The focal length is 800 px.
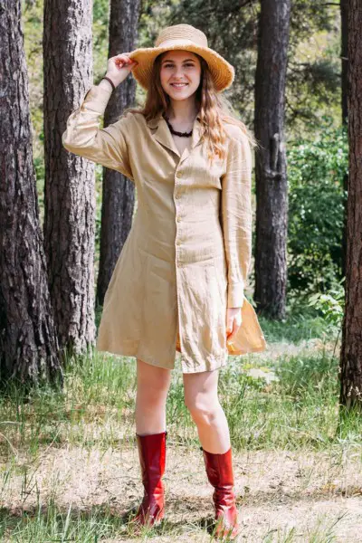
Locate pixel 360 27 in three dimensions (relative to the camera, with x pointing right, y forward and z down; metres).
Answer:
(1.00, 4.47, -1.36)

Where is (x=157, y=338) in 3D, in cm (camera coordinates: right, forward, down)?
(-10, 347, 29)

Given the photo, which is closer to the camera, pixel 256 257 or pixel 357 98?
pixel 357 98

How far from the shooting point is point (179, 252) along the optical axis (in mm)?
3420

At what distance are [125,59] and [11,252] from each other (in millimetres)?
2025

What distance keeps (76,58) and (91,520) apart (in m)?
3.79

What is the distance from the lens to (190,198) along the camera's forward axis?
3457 millimetres

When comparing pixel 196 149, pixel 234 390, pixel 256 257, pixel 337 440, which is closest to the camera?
pixel 196 149

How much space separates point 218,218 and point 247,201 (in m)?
0.15

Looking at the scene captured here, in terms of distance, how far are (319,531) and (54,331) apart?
8.49ft

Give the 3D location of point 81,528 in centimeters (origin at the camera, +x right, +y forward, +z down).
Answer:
(-41, 335, 107)

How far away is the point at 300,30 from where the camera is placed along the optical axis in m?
15.1

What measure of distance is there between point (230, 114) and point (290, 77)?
40.8ft

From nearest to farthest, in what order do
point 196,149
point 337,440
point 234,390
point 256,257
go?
point 196,149, point 337,440, point 234,390, point 256,257

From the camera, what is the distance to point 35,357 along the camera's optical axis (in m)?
5.37

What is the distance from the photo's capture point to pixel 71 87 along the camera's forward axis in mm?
6066

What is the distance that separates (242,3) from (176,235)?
11397mm

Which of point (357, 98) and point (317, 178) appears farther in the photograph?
point (317, 178)

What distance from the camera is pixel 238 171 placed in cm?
350

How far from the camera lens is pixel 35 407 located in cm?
508

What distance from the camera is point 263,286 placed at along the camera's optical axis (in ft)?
39.7

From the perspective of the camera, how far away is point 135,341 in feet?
11.5

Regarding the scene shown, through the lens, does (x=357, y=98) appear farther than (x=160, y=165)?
Yes
